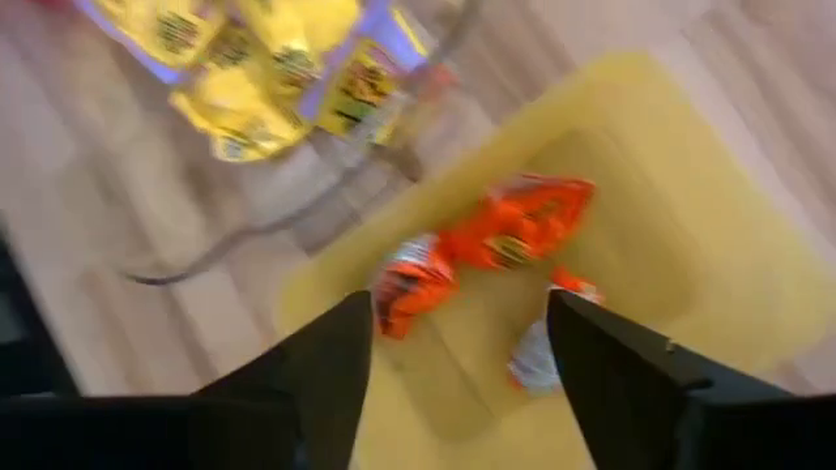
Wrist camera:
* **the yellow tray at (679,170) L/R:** Right
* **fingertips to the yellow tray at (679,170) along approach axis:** 4.6in
